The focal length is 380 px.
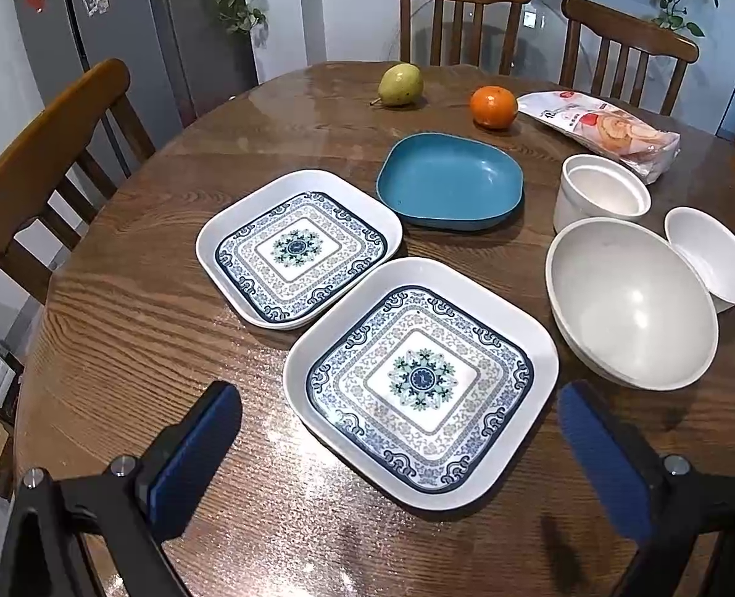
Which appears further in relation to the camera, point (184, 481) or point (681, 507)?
point (184, 481)

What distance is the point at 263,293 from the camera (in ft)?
0.923

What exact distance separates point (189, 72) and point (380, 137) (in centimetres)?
100.6

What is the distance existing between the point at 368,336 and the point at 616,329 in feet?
0.614

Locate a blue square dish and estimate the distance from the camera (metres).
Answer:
(451, 181), 0.356 metres

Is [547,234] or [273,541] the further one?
[547,234]

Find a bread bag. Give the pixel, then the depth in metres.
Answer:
(607,127), 0.353 metres

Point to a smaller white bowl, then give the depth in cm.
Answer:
(712, 256), 25.8 cm

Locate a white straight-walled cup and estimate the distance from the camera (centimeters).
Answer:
(604,193), 29.0 centimeters

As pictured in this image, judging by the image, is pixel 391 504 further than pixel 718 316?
No

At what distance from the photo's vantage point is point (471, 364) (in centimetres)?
23.7

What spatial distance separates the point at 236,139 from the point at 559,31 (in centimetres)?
128.9

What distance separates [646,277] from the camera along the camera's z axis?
0.239 m

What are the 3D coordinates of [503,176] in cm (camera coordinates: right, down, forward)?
(13.4, -12.2, 34.5)

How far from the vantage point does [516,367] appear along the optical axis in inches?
9.17

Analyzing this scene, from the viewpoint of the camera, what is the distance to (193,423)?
0.284 ft

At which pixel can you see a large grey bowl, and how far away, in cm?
[632, 303], 24.7 cm

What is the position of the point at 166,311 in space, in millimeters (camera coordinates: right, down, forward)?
(-170, 13, 289)

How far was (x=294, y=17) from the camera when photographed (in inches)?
42.71

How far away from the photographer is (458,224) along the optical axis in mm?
302

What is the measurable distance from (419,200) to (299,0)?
1.218 meters

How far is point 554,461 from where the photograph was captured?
0.655ft

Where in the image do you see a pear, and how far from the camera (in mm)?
(400, 85), 437 mm
